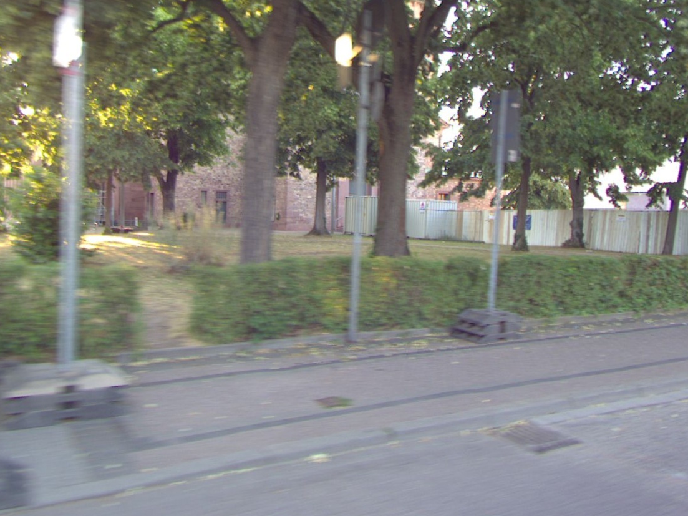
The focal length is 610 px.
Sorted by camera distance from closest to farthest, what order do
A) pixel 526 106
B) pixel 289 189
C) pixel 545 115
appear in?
1. pixel 545 115
2. pixel 526 106
3. pixel 289 189

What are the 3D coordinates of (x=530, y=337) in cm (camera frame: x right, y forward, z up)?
(229, 805, -94)

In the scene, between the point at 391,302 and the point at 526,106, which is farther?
the point at 526,106

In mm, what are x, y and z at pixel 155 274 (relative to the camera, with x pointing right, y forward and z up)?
(-3481, 11037, -306)

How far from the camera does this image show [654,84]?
1521 cm

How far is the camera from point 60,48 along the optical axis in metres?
4.18

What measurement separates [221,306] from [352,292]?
1560 mm

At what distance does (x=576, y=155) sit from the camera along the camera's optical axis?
67.8 feet

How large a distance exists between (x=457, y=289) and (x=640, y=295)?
412 cm

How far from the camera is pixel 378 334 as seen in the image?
7.31m

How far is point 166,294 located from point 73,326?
2.83m

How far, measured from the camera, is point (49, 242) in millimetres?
12529

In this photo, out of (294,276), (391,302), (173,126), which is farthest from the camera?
(173,126)

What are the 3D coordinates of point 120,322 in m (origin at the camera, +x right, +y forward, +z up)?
(-2.26, 6.00, -0.63)

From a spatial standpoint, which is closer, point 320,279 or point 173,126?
point 320,279

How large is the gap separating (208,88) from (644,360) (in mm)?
10518

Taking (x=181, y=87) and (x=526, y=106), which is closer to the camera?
(x=181, y=87)

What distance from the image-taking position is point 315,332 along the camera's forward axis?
709 centimetres

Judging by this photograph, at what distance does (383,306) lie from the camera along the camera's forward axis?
7909mm

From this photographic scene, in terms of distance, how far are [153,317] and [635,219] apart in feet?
95.6

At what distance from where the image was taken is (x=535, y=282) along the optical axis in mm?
9502

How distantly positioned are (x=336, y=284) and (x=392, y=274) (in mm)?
860

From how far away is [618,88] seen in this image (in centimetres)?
1531
